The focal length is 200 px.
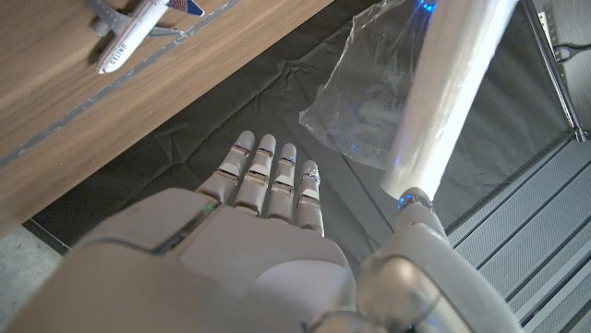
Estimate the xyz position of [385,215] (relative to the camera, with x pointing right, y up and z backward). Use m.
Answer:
(0.308, -0.136, -0.732)

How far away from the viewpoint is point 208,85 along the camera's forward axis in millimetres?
528

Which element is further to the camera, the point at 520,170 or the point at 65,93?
the point at 520,170

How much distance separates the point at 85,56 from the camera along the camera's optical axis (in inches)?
9.08

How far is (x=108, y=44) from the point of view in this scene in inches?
9.31

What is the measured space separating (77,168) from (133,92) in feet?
0.841

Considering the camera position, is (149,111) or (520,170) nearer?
(149,111)

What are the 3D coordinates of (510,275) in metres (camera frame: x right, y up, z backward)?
(1.129, -0.502, -1.098)

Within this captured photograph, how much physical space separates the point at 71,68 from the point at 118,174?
417mm

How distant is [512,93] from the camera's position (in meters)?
0.727

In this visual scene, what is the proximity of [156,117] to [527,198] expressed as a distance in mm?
1637

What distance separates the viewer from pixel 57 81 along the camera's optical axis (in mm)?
234

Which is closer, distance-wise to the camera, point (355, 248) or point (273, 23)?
point (273, 23)

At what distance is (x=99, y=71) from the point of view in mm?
238

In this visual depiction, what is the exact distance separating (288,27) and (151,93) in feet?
1.208

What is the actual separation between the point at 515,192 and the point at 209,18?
144.2 cm

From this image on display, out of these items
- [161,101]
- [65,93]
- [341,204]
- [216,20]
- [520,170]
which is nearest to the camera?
[65,93]

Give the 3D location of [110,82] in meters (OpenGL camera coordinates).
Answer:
(-0.267, 0.118, -0.289)

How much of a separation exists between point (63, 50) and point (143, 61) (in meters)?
0.098

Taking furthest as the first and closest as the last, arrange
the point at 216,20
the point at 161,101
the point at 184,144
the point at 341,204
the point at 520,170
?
the point at 520,170
the point at 341,204
the point at 184,144
the point at 161,101
the point at 216,20

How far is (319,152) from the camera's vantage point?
25.58 inches

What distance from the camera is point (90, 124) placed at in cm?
34.0

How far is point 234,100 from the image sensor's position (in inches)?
22.84
